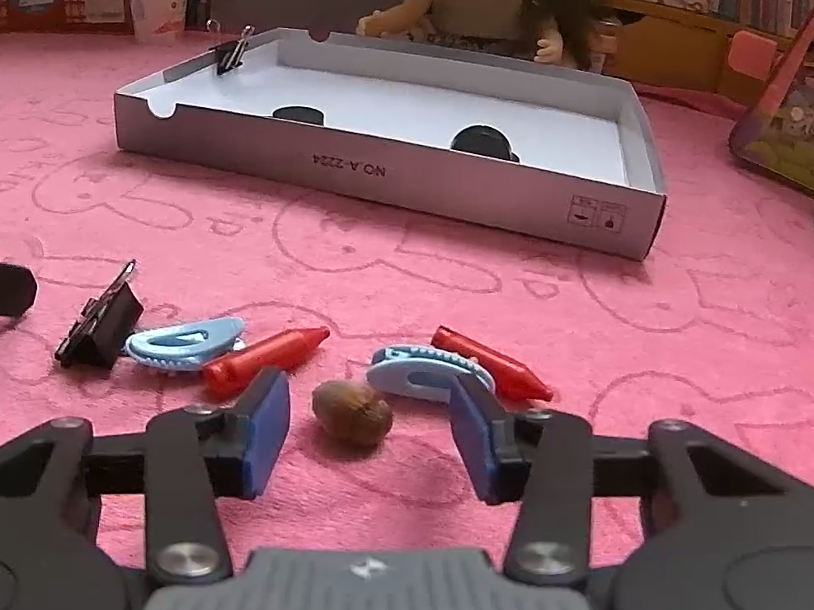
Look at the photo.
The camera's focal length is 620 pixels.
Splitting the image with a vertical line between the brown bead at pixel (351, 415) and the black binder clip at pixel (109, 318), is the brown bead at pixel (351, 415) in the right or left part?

right

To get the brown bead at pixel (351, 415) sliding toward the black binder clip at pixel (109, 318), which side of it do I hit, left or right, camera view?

right

